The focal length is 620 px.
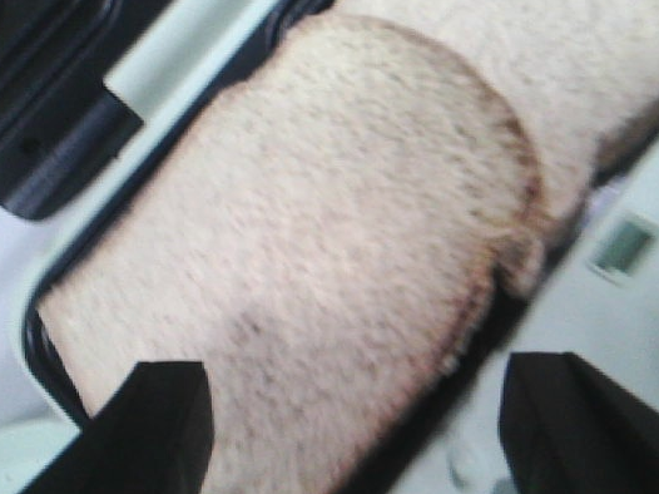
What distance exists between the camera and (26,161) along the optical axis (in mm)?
203

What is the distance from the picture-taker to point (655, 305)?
0.143 m

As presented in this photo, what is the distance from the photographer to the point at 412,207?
0.141 meters

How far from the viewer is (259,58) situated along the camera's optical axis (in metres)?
0.210

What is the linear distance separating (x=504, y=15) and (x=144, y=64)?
120 mm

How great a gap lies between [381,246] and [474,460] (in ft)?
0.178

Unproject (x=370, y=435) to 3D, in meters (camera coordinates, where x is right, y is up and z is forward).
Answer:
(0.009, -0.041, 0.136)

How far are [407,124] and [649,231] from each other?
6.4 centimetres

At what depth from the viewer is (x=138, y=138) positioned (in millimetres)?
217

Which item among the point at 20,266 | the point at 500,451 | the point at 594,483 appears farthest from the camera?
the point at 20,266

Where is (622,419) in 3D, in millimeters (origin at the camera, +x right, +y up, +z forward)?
(39, -23, 82)

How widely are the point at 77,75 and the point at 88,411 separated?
0.347 feet

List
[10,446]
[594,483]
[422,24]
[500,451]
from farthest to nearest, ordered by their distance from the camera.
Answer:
[10,446] > [422,24] > [500,451] > [594,483]

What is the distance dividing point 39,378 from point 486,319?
13.7 centimetres

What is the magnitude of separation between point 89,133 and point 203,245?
76mm

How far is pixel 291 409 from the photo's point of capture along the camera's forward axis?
0.471 feet

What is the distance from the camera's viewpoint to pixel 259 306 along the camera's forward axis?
15.3cm

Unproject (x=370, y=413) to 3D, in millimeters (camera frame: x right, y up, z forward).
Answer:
(9, -36, 136)

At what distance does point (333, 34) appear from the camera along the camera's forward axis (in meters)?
0.163

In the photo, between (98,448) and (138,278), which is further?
(138,278)

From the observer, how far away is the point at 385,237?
142 mm

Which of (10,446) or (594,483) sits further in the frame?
(10,446)
